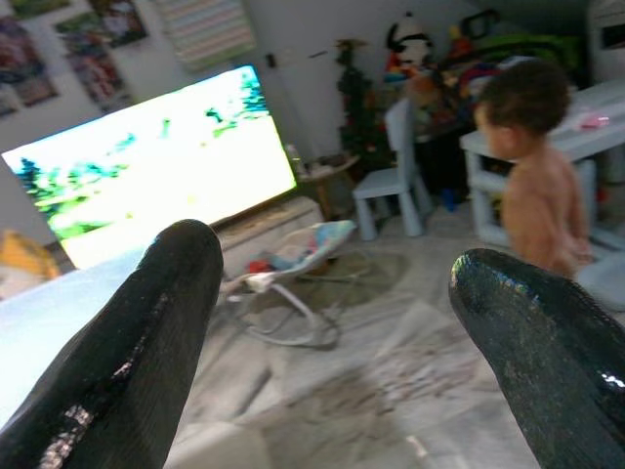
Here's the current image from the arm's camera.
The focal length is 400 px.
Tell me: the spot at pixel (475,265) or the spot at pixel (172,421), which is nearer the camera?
the spot at pixel (172,421)
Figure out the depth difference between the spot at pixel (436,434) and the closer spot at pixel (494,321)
35.1 in
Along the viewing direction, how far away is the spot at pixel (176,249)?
3.3 in
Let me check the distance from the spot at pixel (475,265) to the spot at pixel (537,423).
1.4 in
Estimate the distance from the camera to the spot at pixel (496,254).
3.6 in
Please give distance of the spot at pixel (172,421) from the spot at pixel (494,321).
2.7 in
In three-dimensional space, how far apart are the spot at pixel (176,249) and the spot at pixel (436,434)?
42.2 in
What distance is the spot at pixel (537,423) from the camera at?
2.9 in
